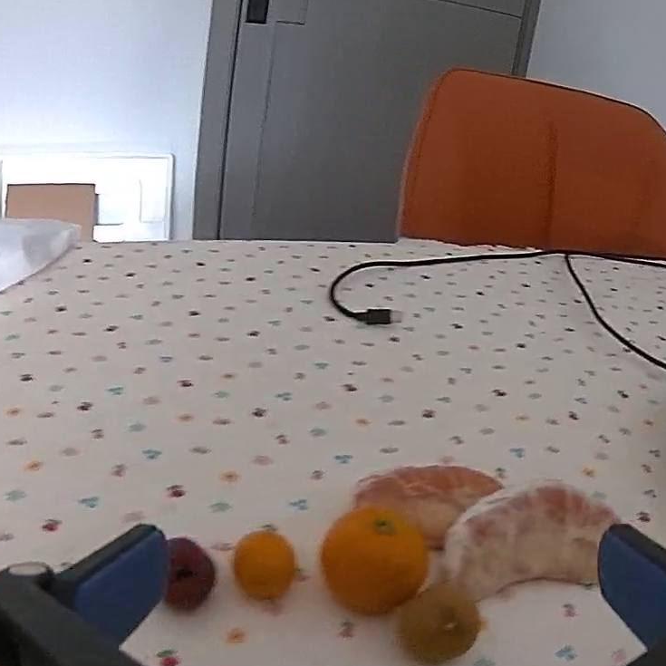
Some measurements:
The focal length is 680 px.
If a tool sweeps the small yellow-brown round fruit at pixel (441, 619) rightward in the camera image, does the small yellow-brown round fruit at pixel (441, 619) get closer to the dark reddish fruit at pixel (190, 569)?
no
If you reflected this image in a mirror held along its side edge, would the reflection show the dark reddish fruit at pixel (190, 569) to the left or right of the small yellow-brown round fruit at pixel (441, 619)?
right
